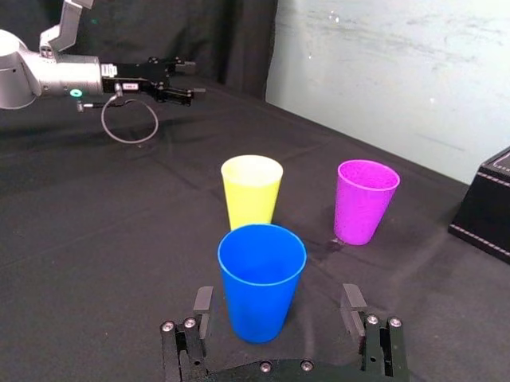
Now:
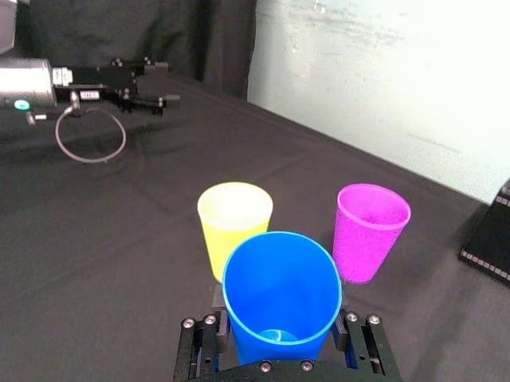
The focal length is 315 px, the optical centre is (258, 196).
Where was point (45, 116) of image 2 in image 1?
[92, 105]
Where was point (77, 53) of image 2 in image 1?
[114, 58]
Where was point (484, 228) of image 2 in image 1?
[468, 200]
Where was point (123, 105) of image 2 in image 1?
[158, 95]
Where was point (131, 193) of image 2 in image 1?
[161, 171]
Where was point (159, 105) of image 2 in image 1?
[188, 96]
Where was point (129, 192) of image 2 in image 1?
[160, 170]
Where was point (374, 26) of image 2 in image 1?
[384, 34]
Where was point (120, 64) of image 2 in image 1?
[156, 62]
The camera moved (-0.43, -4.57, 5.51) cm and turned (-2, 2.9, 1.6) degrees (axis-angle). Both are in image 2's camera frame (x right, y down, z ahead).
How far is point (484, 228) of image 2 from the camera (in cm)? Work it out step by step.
Match in image 1: (468, 200)
Lens distortion: small
With the camera's turn undone = (468, 200) rotated by (2, -2.9, -1.6) degrees = (446, 184)
Disparity in y = 184 - 228 = -44 px
Pixels from centre = 184 - 196 = -12 px
Depth = (focal length × move down - pixels from centre × move ahead) / disparity = (315 × (-4.57) - (-12) × 5.51) / (-44) = (-1439.55 - (-66.12)) / (-44) = -1373.43 / (-44) = 31.2 cm
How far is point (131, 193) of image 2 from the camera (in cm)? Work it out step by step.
Match in image 1: (161, 171)
Lens distortion: small
With the camera's turn undone = (161, 171) rotated by (2, -2.9, -1.6) degrees = (142, 162)
Disparity in y = 162 - 193 = -31 px
Pixels from centre = 162 - 196 = -34 px
Depth = (focal length × move down - pixels from centre × move ahead) / disparity = (315 × (-4.57) - (-34) × 5.51) / (-31) = (-1439.55 - (-187.34)) / (-31) = -1252.21 / (-31) = 40.4 cm
